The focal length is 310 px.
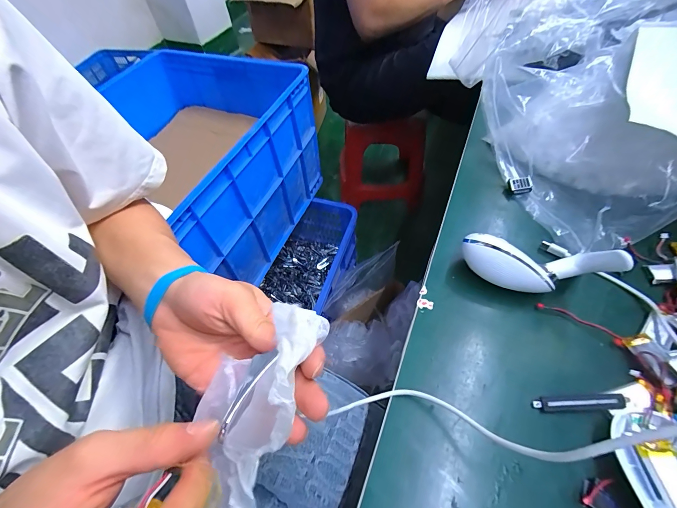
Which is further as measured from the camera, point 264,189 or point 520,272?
point 264,189

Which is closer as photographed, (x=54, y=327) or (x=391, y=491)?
(x=391, y=491)

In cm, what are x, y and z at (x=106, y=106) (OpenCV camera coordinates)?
(-22.2, -14.1, 29.6)

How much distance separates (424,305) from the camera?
305mm

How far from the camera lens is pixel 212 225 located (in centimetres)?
56.4

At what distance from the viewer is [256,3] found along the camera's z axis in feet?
3.862

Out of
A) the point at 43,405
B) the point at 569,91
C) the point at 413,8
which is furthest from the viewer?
the point at 413,8

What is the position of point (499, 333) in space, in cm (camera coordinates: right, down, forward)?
(14.5, 7.2, 28.0)

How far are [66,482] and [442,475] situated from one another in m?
0.225

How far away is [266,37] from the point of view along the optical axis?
1.269 meters

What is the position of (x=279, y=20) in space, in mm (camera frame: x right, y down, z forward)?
(-225, -892, 1185)

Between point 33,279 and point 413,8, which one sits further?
point 413,8

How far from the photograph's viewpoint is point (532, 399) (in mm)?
246

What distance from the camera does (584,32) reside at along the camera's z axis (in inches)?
16.37

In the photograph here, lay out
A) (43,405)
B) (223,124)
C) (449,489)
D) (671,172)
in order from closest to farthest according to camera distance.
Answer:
(449,489) < (43,405) < (671,172) < (223,124)

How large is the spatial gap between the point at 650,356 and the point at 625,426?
0.202ft

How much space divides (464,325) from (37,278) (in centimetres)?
35.0

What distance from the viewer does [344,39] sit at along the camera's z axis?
2.452 ft

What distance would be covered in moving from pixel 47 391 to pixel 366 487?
10.26 inches

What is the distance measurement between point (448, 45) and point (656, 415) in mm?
625

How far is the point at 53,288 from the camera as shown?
0.793 feet

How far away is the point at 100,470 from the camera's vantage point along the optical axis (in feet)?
0.493

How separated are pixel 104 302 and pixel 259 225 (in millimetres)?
464
